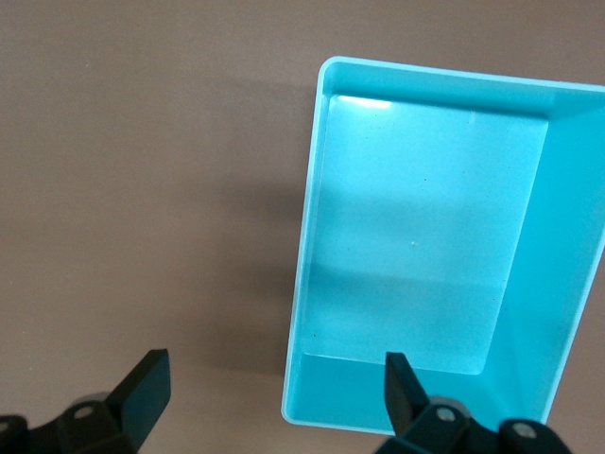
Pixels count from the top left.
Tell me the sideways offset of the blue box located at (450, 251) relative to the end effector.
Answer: 17.1 cm right
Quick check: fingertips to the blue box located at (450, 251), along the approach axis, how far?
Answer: 23.4 cm
